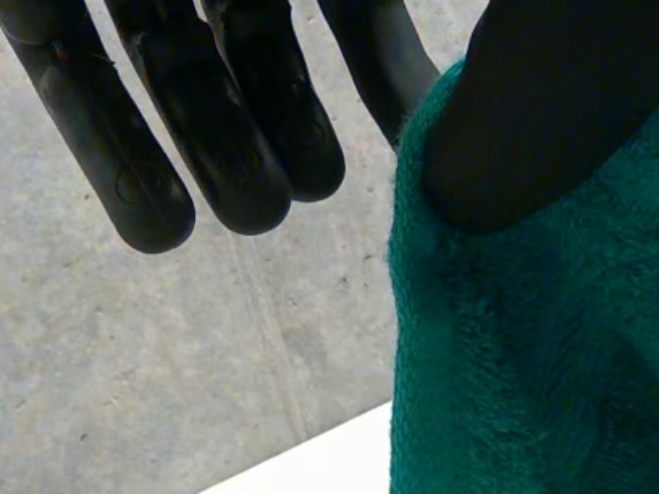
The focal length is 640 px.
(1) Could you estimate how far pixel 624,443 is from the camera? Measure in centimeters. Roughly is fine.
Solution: 9 centimeters
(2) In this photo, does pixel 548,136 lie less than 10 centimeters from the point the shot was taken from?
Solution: yes
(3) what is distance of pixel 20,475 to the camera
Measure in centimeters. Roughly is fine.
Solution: 58 centimeters
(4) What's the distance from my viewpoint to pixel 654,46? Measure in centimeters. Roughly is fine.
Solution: 7 centimeters
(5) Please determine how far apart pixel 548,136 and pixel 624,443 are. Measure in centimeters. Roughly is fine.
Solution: 5 centimeters
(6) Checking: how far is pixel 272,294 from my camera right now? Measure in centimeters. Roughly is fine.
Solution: 68 centimeters
